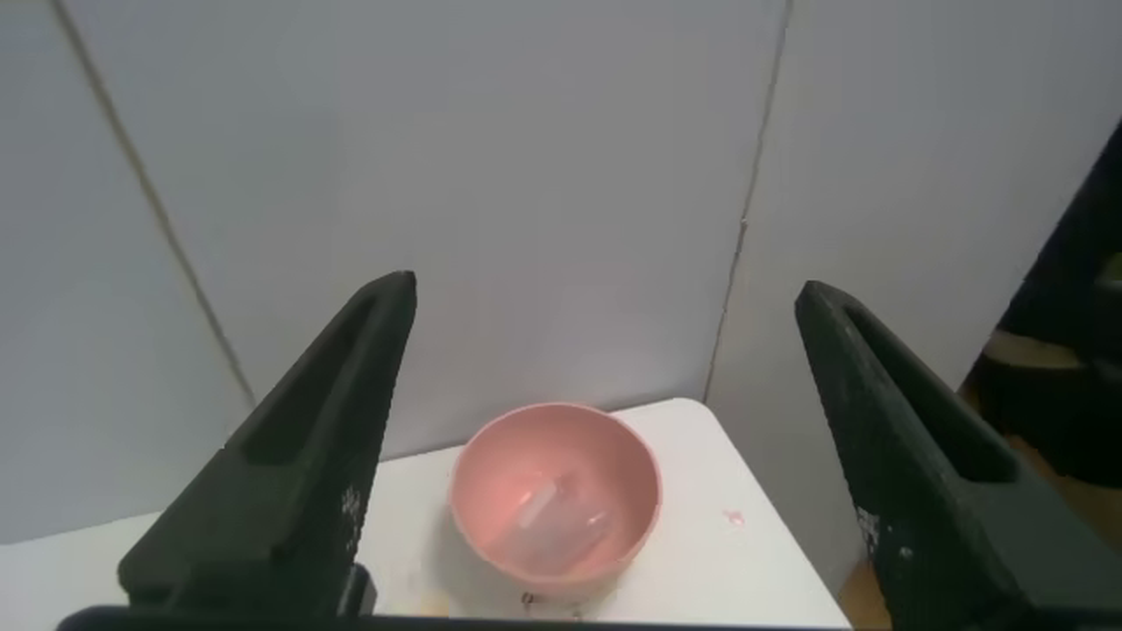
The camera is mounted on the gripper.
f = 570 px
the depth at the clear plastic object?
0.43 meters
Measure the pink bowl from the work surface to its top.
0.07 meters
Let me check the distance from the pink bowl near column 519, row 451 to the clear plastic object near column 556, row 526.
0.06 meters
